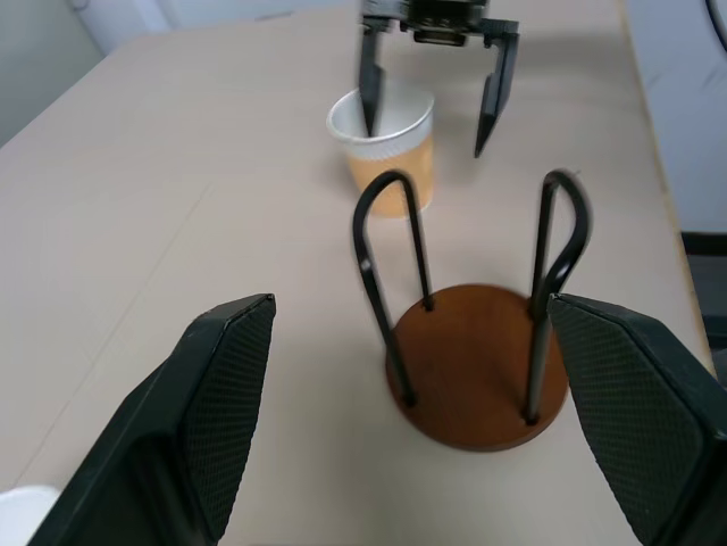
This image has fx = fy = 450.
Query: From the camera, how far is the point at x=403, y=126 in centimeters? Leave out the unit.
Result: 33.1
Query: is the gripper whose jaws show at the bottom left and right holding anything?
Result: it doesn't look like it's gripping anything, as its jaws are wide open.
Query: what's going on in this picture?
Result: a dark gripper is open near a round brown base with two black loops on a pale tabletop, with a paper cup and another robotic gripper behind it.
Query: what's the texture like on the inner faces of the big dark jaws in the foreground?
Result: they're covered in a fine, grid-like texture.
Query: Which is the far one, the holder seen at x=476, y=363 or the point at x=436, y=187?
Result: point at x=436, y=187
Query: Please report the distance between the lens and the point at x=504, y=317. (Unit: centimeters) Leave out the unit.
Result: 26.5
